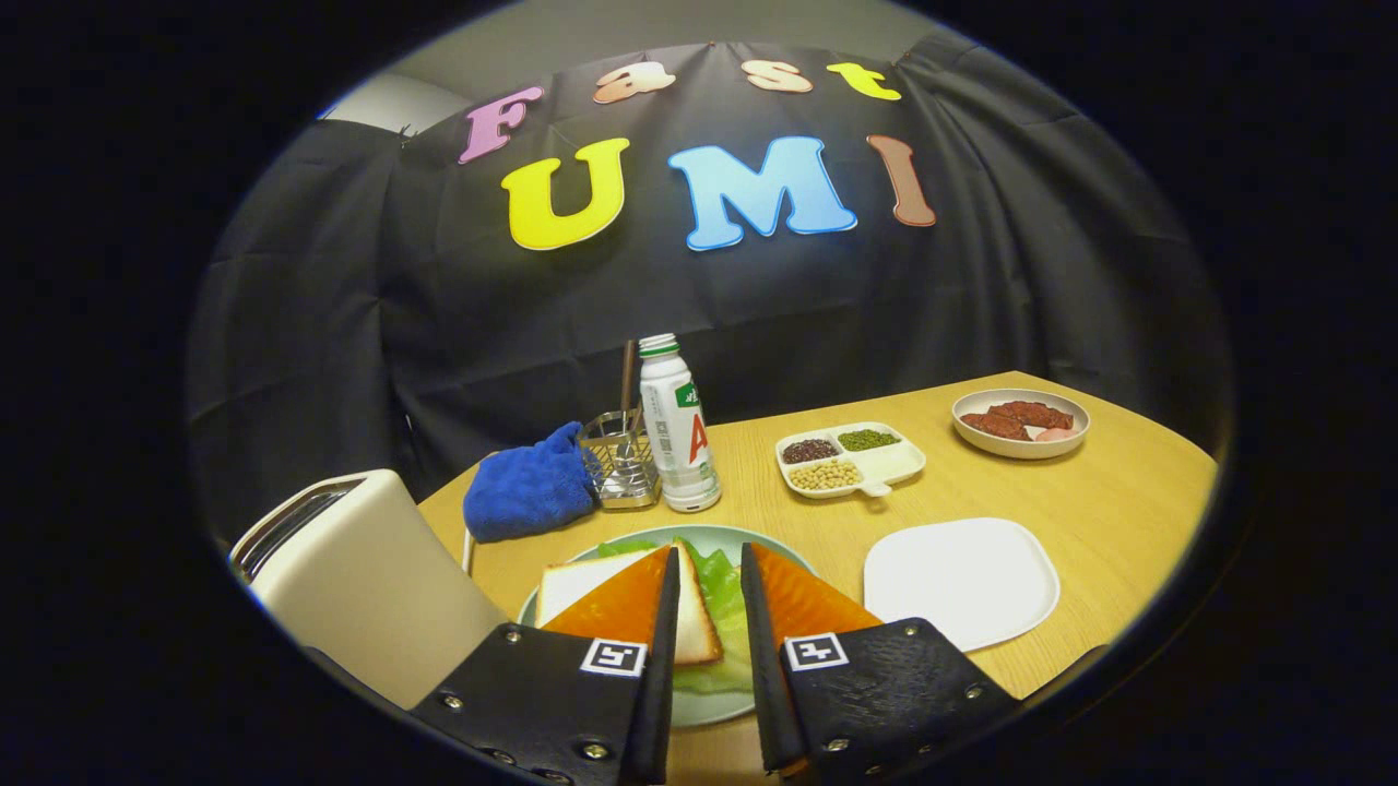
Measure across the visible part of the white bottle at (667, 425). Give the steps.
Real size ≈ 5.5 cm
Endpoints: (648, 430), (702, 417)
Size in pixels = sqrt((702 - 648)^2 + (430 - 417)^2) = 56 px
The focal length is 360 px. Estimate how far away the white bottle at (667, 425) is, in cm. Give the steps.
Depth = focal length * real size / size in pixels = 360 * 5.5 / 56 = 35.4 cm
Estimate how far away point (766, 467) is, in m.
0.443
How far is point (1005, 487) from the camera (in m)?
0.252
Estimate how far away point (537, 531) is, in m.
0.356
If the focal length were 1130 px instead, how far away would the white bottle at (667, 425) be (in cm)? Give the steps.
Depth = focal length * real size / size in pixels = 1130 * 5.5 / 56 = 111.0 cm
